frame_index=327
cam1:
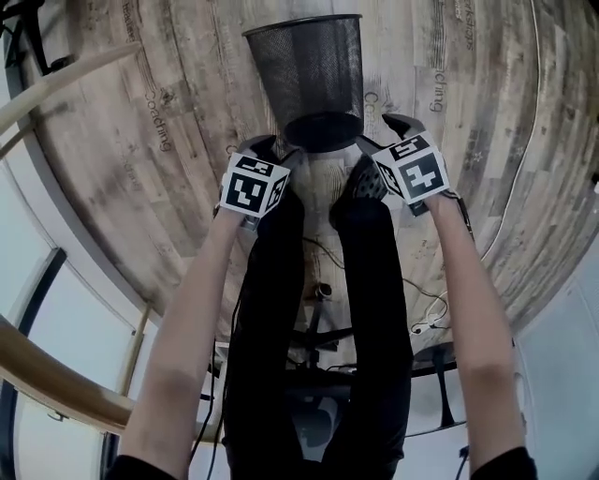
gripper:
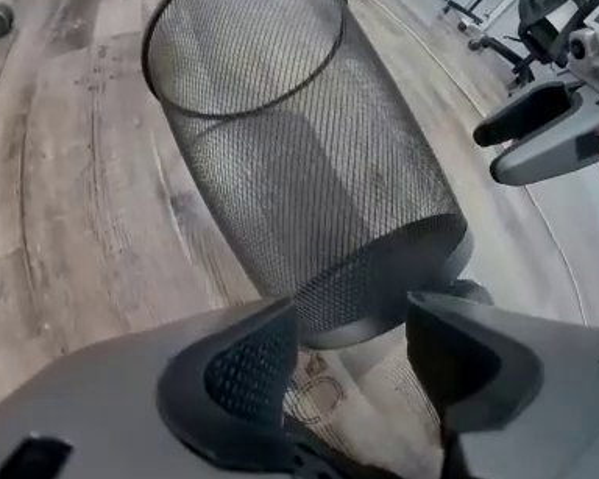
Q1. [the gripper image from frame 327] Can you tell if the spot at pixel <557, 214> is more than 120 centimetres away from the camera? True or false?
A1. false

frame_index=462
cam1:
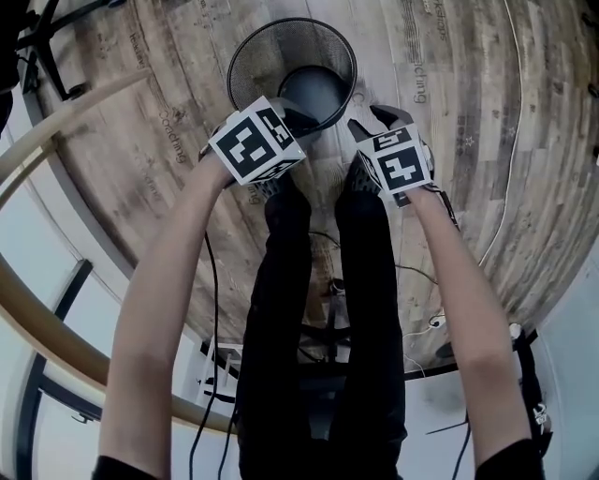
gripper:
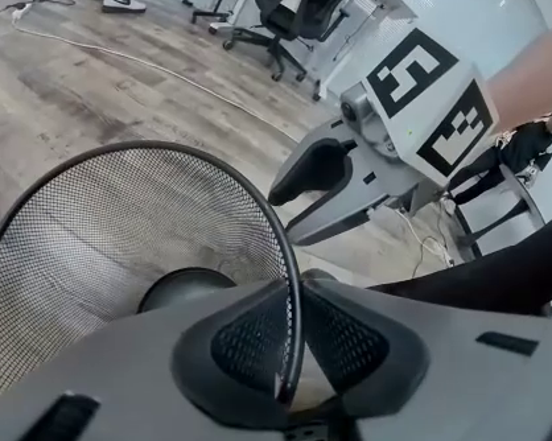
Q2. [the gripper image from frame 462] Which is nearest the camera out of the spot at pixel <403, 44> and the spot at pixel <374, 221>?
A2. the spot at pixel <403, 44>

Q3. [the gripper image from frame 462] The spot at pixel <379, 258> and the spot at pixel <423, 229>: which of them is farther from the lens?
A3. the spot at pixel <423, 229>

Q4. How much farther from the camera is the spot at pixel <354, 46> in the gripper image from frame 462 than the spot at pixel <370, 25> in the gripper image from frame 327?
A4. 51.7 centimetres

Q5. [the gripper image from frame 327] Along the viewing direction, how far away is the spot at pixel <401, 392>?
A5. 29.2 centimetres

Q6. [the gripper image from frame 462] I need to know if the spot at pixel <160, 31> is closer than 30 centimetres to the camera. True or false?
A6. false

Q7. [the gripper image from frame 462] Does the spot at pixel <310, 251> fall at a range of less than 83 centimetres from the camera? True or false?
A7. true

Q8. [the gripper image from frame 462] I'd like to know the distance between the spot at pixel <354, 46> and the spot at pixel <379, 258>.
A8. 141.2 centimetres

